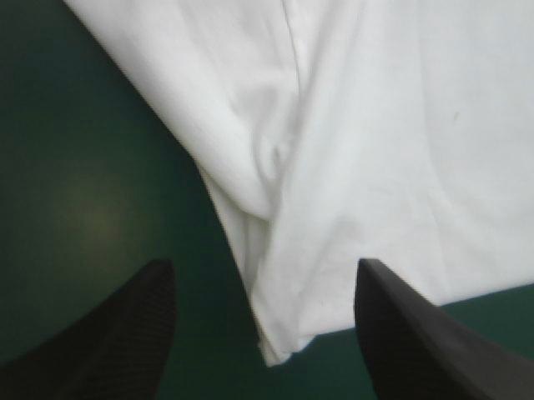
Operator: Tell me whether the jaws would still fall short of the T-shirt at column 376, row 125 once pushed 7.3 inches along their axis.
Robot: No
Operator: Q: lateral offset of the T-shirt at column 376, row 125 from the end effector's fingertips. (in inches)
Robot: 2.6 right
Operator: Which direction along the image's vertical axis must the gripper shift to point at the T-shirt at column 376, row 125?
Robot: up
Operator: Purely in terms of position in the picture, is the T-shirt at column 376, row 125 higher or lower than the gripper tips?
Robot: Higher
